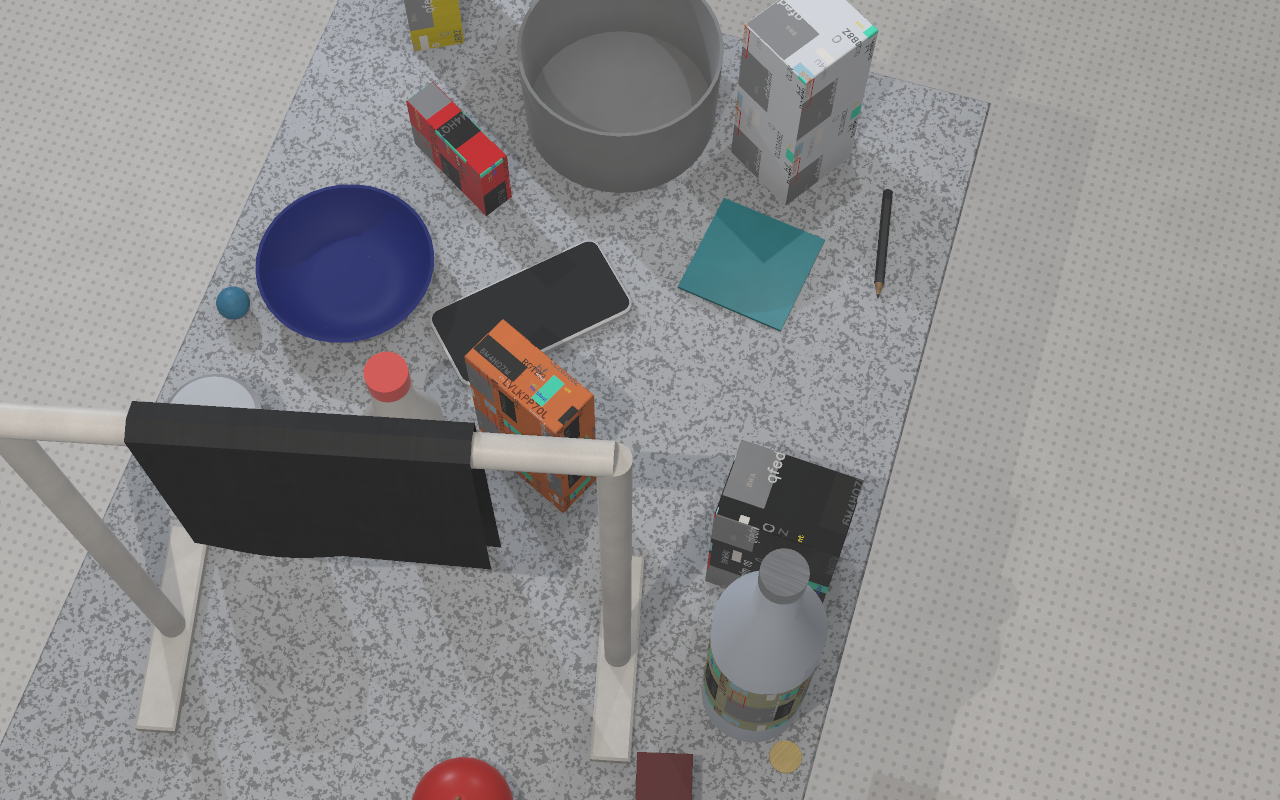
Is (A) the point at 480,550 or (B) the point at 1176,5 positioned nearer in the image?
(A) the point at 480,550

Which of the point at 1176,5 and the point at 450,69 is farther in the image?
the point at 1176,5

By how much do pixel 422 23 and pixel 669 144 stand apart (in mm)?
253

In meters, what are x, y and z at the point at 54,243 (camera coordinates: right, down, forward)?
(-0.840, -0.224, 2.513)

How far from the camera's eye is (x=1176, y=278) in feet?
8.213

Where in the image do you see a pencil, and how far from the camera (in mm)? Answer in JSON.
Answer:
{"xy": [883, 240], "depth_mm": 1469}

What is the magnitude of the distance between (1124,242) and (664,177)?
1240 mm

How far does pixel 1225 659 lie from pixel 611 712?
49.56 inches

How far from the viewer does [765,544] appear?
1235 millimetres

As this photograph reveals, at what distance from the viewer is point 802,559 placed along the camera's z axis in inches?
41.40

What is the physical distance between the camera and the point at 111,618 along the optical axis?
134.4cm

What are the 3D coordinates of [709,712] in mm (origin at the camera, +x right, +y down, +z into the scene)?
(52, 233, 1304)

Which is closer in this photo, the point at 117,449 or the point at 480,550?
the point at 480,550

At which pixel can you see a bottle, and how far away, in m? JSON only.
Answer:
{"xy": [763, 649], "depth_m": 1.118}

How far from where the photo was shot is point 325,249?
1.466 m

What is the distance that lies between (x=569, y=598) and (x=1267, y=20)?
1822 millimetres

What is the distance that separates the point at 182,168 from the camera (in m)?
2.563

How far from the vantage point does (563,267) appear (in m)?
1.456

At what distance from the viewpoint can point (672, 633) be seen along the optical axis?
1.343 meters
